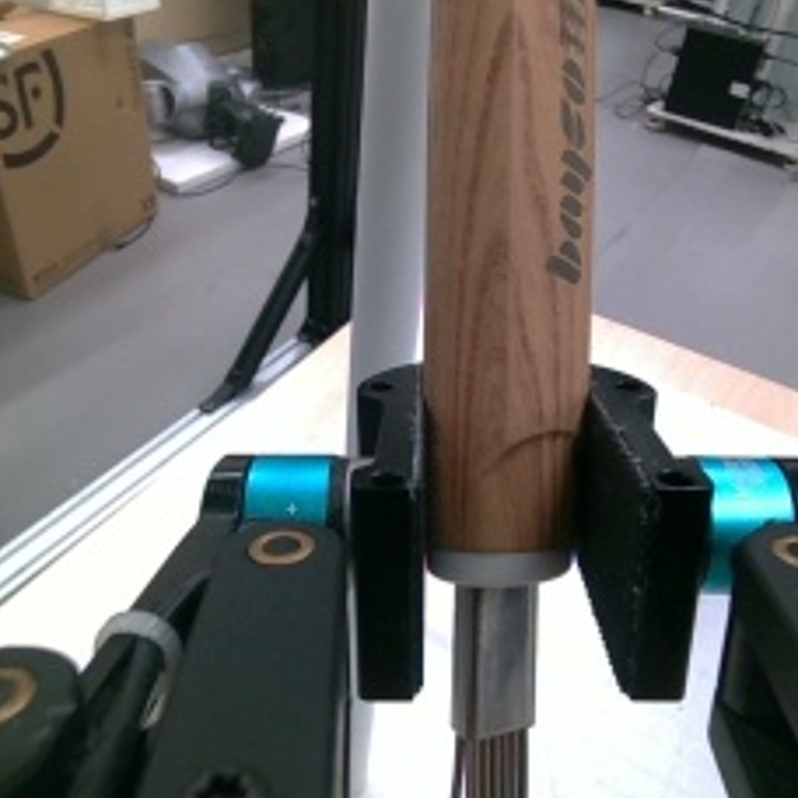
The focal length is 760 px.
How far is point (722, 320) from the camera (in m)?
2.020
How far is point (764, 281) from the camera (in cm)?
222.2
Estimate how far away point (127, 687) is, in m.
0.060
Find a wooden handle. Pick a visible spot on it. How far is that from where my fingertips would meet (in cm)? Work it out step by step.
Where the fingertips would meet: at (492, 446), depth: about 11.4 cm
Wooden handle: at (512, 99), depth: about 8.8 cm
Forward = object depth - fingertip depth = 8.8 - 11.4 = -2.6 cm
Right of the fingertips: about 0.0 cm
Down from the fingertips: about -4.2 cm
Total distance = sqrt(forward^2 + right^2 + down^2) = sqrt((-2.6)^2 + 0.0^2 + (-4.2)^2) = 4.9 cm
